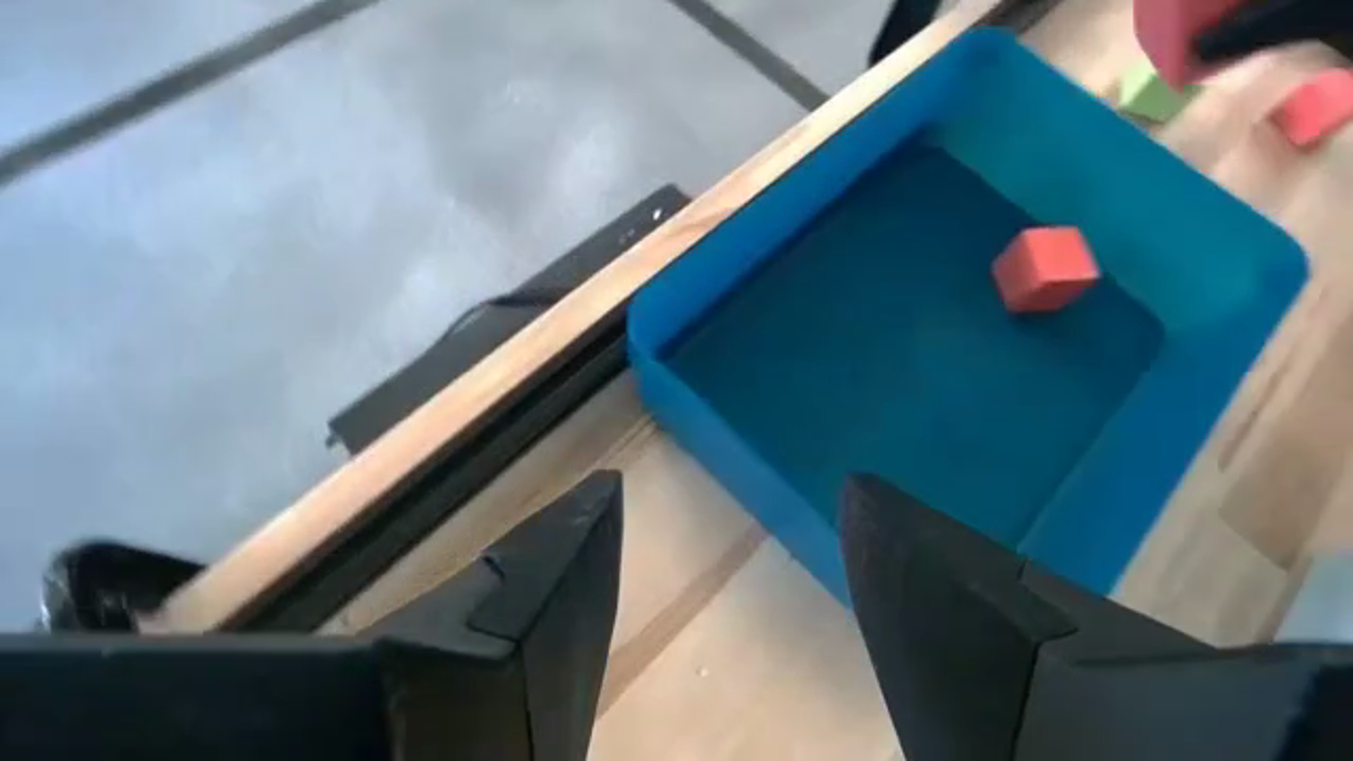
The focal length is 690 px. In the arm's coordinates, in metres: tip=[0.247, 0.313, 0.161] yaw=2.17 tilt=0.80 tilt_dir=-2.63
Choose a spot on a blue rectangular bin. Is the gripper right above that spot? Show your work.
Blue rectangular bin: pixel (833, 356)
Spot straight below the gripper: (666, 628)
Error right in the image ~ 0.077 m
Error up in the image ~ 0.121 m
Image right, in the arm's axes = (cos(yaw), sin(yaw)) = (cos(2.17), sin(2.17)) = (-0.564, 0.826)
Image up, in the arm's axes = (-sin(yaw), cos(yaw)) = (-0.826, -0.564)
Move = error right * image right + error up * image up = 0.077 * (-0.564, 0.826) + 0.121 * (-0.826, -0.564) = (-0.143, -0.005) m
Target = tip + move = (0.247, 0.313) + (-0.143, -0.005) = (0.104, 0.308) m
Distance to move = sqrt((-0.143)**2 + (-0.005)**2) = 0.143 m
Lined up (within 0.02 m)? 0.143 >= 0.02, so no
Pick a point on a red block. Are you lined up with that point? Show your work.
Red block: pixel (1045, 271)
Spot straight below the gripper: (666, 628)
Error right in the image ~ 0.173 m
Error up in the image ~ 0.156 m
Image right, in the arm's axes = (cos(yaw), sin(yaw)) = (cos(2.17), sin(2.17)) = (-0.564, 0.826)
Image up, in the arm's axes = (-sin(yaw), cos(yaw)) = (-0.826, -0.564)
Move = error right * image right + error up * image up = 0.173 * (-0.564, 0.826) + 0.156 * (-0.826, -0.564) = (-0.226, 0.055) m
Target = tip + move = (0.247, 0.313) + (-0.226, 0.055) = (0.021, 0.368) m
Distance to move = sqrt((-0.226)**2 + 0.055**2) = 0.233 m
Lined up (within 0.02 m)? 0.233 >= 0.02, so no
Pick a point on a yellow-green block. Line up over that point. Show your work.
Yellow-green block: pixel (1153, 102)
Spot straight below the gripper: (666, 628)
Error right in the image ~ 0.286 m
Error up in the image ~ 0.299 m
Image right, in the arm's axes = (cos(yaw), sin(yaw)) = (cos(2.17), sin(2.17)) = (-0.564, 0.826)
Image up, in the arm's axes = (-sin(yaw), cos(yaw)) = (-0.826, -0.564)
Move = error right * image right + error up * image up = 0.286 * (-0.564, 0.826) + 0.299 * (-0.826, -0.564) = (-0.408, 0.068) m
Target = tip + move = (0.247, 0.313) + (-0.408, 0.068) = (-0.161, 0.381) m
Distance to move = sqrt((-0.408)**2 + 0.068**2) = 0.414 m
Lined up already (within 0.02 m)? 0.414 >= 0.02, so no
